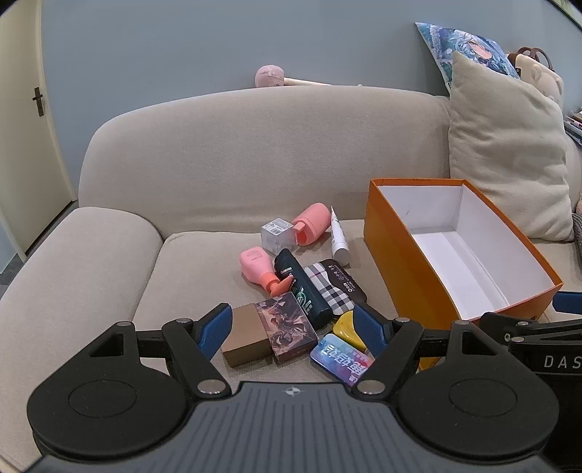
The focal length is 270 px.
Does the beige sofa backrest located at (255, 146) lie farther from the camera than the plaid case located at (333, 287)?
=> Yes.
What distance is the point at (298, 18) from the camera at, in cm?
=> 52.2 cm.
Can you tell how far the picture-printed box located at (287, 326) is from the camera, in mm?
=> 316 mm.
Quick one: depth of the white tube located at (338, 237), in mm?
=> 422 mm.
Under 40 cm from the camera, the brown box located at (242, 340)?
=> Yes.
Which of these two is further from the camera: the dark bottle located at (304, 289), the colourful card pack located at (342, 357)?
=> The dark bottle.
